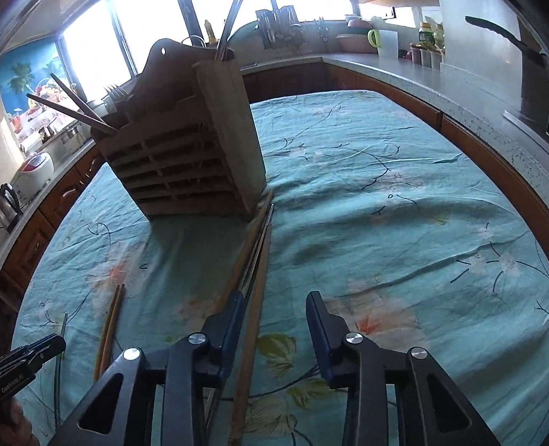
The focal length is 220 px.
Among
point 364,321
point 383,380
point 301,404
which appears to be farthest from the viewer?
point 364,321

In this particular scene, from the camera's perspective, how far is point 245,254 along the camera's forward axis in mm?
172

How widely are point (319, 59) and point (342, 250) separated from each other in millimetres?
1178

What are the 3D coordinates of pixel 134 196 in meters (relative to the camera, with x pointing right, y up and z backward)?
(-0.158, 0.032, -0.217)

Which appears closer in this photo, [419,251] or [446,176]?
[419,251]

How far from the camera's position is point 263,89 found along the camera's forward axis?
1061 mm

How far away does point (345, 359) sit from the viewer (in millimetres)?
68

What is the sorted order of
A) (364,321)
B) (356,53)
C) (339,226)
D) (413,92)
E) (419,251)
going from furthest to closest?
(356,53)
(413,92)
(339,226)
(419,251)
(364,321)

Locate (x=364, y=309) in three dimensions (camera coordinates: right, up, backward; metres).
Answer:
(0.056, -0.052, -0.123)

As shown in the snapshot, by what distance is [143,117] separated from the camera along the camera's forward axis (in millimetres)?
142

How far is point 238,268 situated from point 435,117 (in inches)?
16.58

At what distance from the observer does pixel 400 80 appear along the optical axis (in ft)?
1.169

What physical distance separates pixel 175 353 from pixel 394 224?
168 mm

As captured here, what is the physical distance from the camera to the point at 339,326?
0.083 metres

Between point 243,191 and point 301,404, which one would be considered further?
point 243,191

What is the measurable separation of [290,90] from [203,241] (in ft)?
3.759

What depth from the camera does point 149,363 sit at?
61mm

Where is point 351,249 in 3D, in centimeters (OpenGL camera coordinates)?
(5.6, -1.9, -15.6)

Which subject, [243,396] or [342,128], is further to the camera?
[342,128]

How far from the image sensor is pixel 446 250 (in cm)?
13.3

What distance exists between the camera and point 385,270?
0.450 feet

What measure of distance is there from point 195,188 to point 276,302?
0.119 m

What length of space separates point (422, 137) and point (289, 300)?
292 mm
